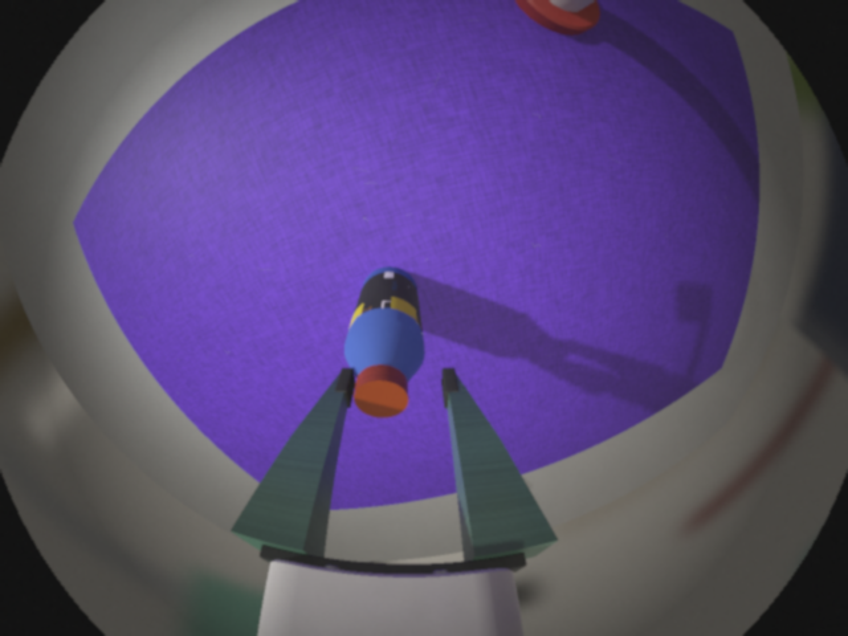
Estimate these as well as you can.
The camera is separated from the bottle at pixel x=384, y=342 by 6.3 inches.
The lateral move that lines the hand up with the spot at x=346, y=129 is 1.8 inches left.
You point straight at the bottle at pixel x=384, y=342 after moving 0.3 inches left and 0.9 inches up.
You point straight at the spot at x=529, y=237 after moving 4.8 inches right and 2.3 inches up.
The gap between the jaw tips and the spot at x=443, y=153 is about 7.2 inches.
The gripper's remaining advance to be level with the spot at x=346, y=129 is 4.6 inches.
Moving straight along its axis, the tool tip reaches the level of the spot at x=529, y=237 after 4.8 inches.
